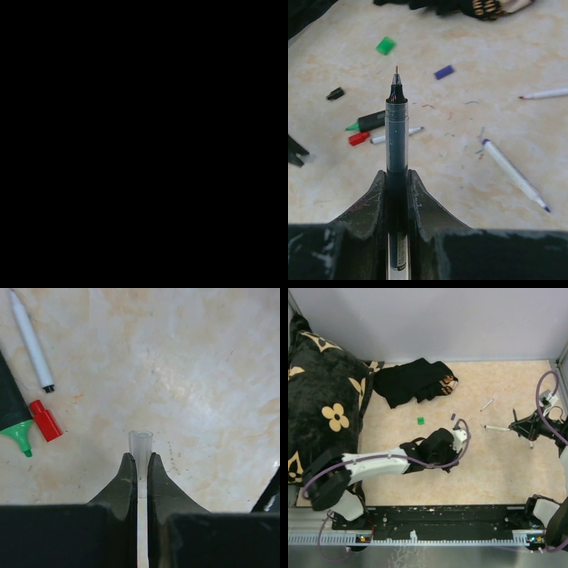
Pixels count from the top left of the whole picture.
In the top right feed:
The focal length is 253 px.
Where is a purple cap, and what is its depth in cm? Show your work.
Location: (443, 72)
Opposite edges: (435, 76), (453, 67)
Apparent size = √((453 − 435)² + (76 − 67)²) = 20 px
True size ≈ 3.2 cm
Distance from the camera = focal length × true size / apparent size = 253 × 3.2 / 20 = 40.5 cm
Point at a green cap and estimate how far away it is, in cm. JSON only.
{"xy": [385, 46], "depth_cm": 47.2}
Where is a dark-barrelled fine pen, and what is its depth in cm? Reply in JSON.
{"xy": [396, 123], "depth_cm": 10.1}
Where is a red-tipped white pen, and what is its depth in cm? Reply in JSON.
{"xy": [556, 91], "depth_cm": 32.9}
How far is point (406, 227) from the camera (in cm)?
7.1
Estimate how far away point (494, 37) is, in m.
0.411
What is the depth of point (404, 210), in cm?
12.0
